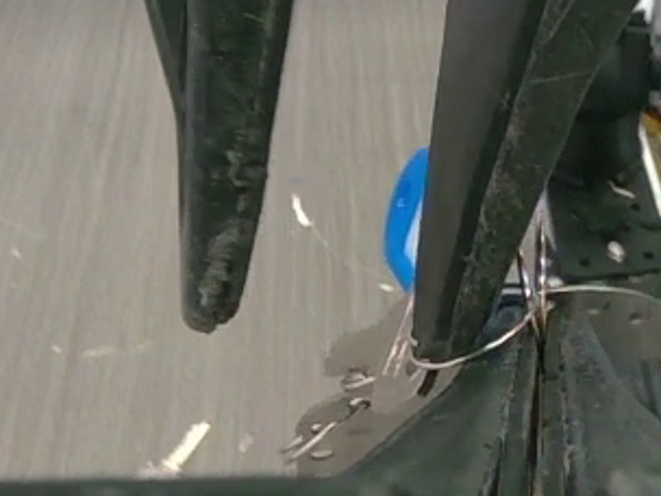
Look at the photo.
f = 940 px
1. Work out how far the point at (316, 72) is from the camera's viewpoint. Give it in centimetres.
Its depth is about 73.4 cm.
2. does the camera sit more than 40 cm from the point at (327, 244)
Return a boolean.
true
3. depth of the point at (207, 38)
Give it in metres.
Around 0.096 m.
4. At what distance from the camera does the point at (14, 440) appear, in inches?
Around 22.4 in.
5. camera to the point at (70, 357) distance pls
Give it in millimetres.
The point at (70, 357) sits about 598 mm away.
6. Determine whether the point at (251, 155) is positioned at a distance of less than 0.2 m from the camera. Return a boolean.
true
